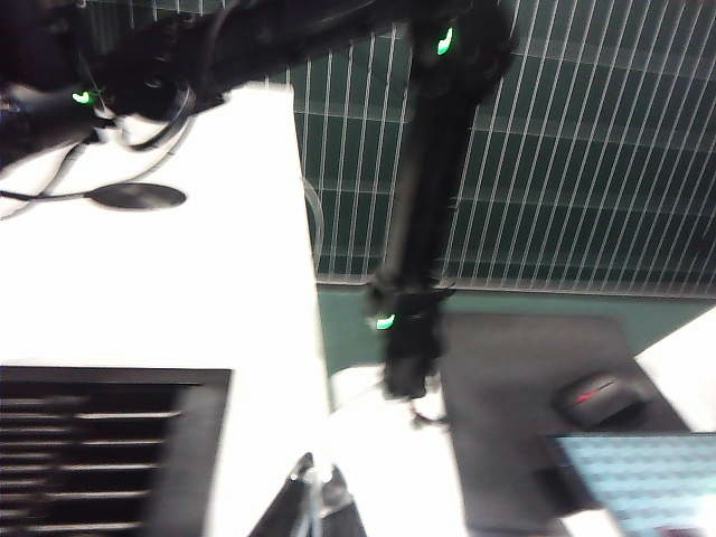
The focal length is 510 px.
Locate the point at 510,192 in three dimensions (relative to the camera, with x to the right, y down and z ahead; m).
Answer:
(0.621, -0.334, 2.209)

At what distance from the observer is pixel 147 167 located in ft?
3.583

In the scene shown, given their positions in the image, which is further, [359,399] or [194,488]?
[359,399]

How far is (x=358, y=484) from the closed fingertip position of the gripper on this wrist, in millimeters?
410

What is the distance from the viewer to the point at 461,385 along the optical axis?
594 millimetres

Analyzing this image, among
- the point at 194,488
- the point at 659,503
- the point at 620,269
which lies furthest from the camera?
the point at 620,269

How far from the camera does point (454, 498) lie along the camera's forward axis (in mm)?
466

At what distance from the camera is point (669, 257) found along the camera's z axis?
97.31 inches

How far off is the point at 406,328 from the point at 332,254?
1.786 meters

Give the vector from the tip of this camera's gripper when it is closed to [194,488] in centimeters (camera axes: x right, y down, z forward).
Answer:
(-11.9, 12.4, 28.3)

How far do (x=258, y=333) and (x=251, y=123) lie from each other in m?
1.194

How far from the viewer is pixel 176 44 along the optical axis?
13.27 inches

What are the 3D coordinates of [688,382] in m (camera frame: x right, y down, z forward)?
(0.380, 0.133, 0.604)

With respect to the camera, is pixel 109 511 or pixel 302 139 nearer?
pixel 109 511

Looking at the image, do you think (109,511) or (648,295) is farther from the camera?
(648,295)

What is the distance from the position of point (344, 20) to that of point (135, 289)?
0.435 metres

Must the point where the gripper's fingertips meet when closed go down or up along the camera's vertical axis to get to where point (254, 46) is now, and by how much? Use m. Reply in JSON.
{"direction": "up", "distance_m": 0.195}

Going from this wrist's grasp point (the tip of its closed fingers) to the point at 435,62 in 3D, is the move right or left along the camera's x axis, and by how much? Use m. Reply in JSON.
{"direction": "right", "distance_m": 0.066}

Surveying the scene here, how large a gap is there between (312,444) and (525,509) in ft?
0.648

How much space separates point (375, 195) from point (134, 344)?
172.2cm

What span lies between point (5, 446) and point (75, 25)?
0.377 meters

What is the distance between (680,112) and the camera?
2.110 metres

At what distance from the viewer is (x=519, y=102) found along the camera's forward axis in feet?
6.605

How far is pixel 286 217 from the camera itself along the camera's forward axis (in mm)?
932

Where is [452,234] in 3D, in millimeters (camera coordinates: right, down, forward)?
(379, -158, 2267)

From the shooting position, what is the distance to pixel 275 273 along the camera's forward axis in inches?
28.58

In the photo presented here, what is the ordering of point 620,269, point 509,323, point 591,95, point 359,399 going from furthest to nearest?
point 620,269 > point 591,95 > point 509,323 > point 359,399
